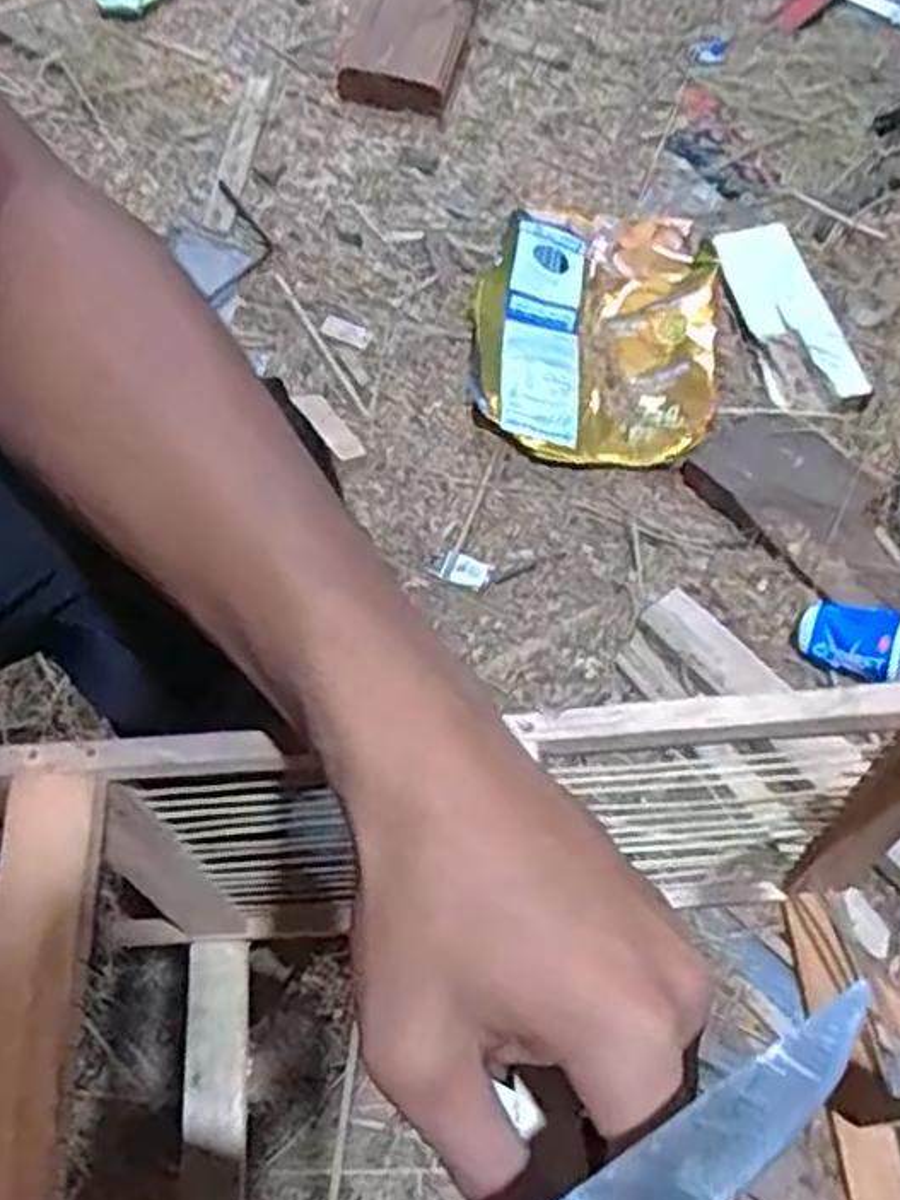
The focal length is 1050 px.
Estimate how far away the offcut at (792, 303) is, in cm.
100.5
